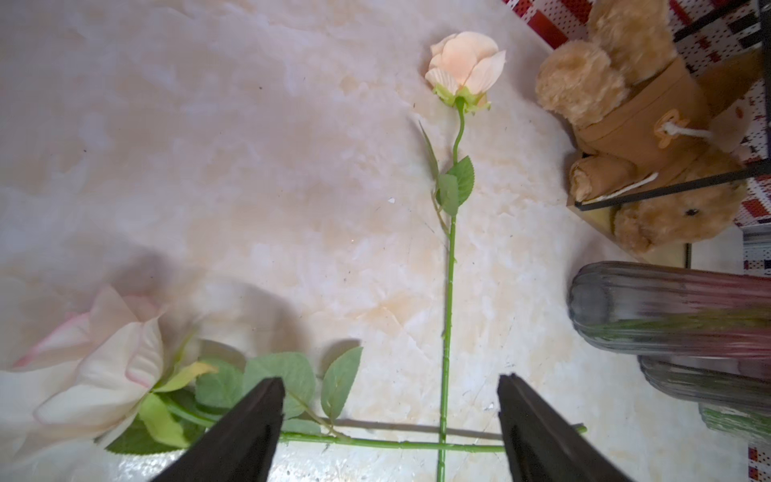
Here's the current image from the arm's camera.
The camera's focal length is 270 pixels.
Suppose the brown teddy bear located at <633, 125> gets bumped leftward in the photo. Does that move it toward the centre?
yes

In top-left-origin pixel coordinates, is the y of the white-pink rose located at <96, 375> minus the y of the peach rose located at <466, 69> positive or negative?
positive

Of the brown teddy bear located at <633, 125> and the peach rose located at <466, 69>, how many sit further right in the photo than the peach rose located at <466, 69>: none or one?
one

Would pulling the white-pink rose located at <96, 375> to the left bring it closer to the centre of the photo?
no

To touch the white-pink rose located at <96, 375>, would the camera have to travel farther than the brown teddy bear located at <633, 125> is from it?
no

Which way, left or right in the camera view, would the white-pink rose located at <96, 375> need to slide to close the horizontal gap with the peach rose located at <466, 69>?
right

